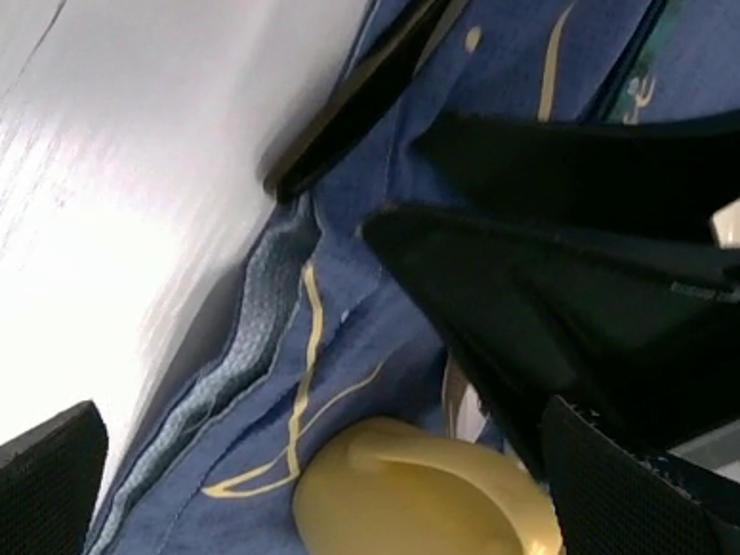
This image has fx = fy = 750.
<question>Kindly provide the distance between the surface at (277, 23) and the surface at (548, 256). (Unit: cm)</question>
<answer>About 8.5 cm.</answer>
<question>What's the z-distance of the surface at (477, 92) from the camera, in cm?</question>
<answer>About 24.1 cm.</answer>
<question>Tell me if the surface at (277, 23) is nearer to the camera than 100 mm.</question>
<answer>No.</answer>
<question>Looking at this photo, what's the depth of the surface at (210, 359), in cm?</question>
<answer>About 21.9 cm.</answer>
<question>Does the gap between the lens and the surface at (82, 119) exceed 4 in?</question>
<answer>Yes.</answer>
